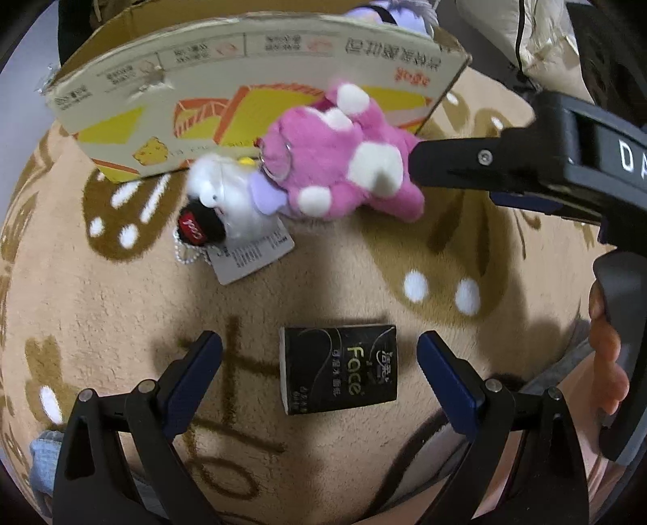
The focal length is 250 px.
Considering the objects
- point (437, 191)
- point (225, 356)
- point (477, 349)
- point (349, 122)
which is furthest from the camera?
point (437, 191)

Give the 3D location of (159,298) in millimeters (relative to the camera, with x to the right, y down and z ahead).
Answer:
(-102, 22, 135)

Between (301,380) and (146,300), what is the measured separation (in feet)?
0.365

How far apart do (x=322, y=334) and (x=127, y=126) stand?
16.6 cm

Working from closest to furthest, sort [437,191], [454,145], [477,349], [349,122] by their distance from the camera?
[454,145], [349,122], [477,349], [437,191]

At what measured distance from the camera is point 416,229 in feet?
0.576

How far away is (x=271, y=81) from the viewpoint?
0.332 feet

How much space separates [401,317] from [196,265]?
5.40 inches

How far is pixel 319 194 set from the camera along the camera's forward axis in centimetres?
12.0

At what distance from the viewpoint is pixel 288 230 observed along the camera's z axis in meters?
0.159

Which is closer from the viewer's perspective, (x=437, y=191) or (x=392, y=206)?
(x=392, y=206)

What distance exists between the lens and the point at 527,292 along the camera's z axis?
17.8cm

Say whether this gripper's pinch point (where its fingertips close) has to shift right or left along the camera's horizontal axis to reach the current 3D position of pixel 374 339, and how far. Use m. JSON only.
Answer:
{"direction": "right", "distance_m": 0.030}

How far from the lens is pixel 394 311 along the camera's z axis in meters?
0.158

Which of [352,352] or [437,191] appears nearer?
[352,352]

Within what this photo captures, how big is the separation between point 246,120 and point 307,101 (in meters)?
0.038

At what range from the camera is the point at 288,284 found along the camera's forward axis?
0.151 meters

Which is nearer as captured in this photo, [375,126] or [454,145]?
[454,145]

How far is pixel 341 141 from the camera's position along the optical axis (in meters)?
0.111

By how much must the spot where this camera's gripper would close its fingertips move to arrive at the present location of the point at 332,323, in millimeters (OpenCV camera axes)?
(8, 2, 19)

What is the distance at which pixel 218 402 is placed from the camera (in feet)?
0.410

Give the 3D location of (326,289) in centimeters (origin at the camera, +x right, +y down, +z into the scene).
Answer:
(0.4, 1.6, 15.4)

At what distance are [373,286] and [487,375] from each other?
125mm

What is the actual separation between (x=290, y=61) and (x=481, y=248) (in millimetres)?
195

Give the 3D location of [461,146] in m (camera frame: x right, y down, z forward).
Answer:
(0.048, -0.039, 0.067)

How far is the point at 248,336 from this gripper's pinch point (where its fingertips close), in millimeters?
43

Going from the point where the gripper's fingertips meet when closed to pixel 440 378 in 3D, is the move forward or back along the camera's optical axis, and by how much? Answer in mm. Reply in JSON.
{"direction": "back", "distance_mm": 46}
